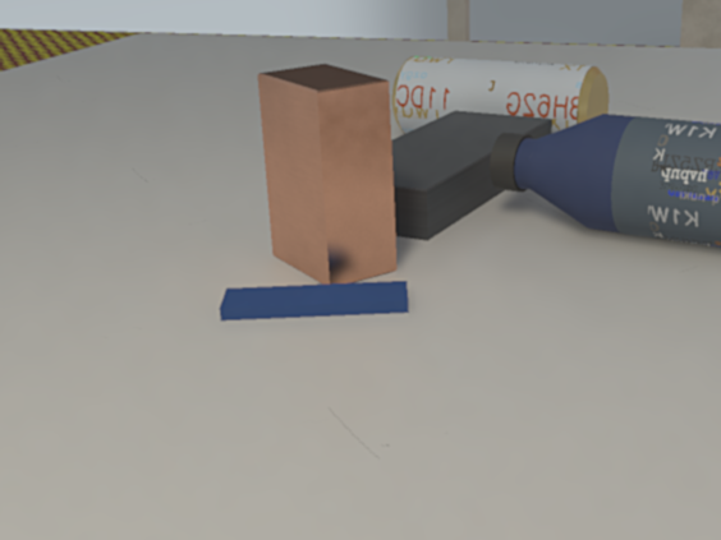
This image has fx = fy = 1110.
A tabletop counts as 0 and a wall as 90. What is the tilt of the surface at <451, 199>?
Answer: 90 deg.
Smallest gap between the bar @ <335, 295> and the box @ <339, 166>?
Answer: 0.7 centimetres.
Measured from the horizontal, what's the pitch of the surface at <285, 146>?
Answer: 90 deg.
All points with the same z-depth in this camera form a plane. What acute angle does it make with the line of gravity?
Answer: 21 deg.
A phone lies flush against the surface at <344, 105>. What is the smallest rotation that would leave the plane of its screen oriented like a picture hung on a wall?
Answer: 0 deg.
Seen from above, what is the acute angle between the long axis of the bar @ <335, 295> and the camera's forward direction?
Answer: 88 deg.
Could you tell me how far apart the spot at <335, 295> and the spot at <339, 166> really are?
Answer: 5.6 centimetres.
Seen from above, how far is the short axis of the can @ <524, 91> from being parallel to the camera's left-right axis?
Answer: 60 deg.
